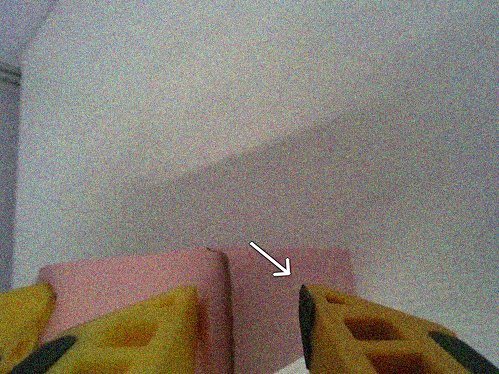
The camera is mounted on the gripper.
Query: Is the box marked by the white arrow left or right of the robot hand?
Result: right
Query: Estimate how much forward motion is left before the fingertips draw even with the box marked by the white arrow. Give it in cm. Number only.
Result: 2
